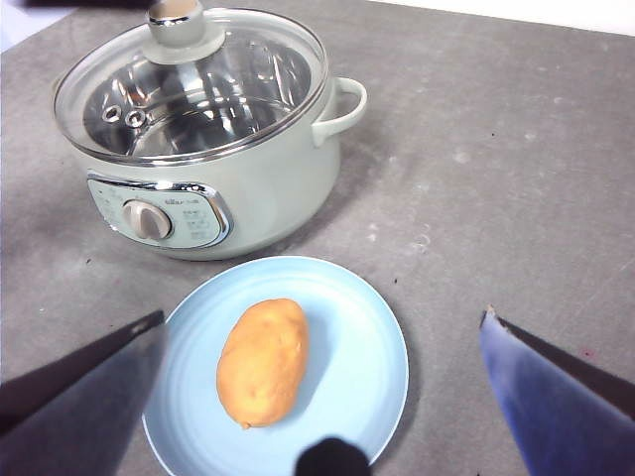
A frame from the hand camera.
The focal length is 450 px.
the potato located at column 263, row 360_width: 6cm
more distant: the plate located at column 369, row 338 or the potato located at column 263, row 360: The plate
the potato located at column 263, row 360 longest dimension: 9cm
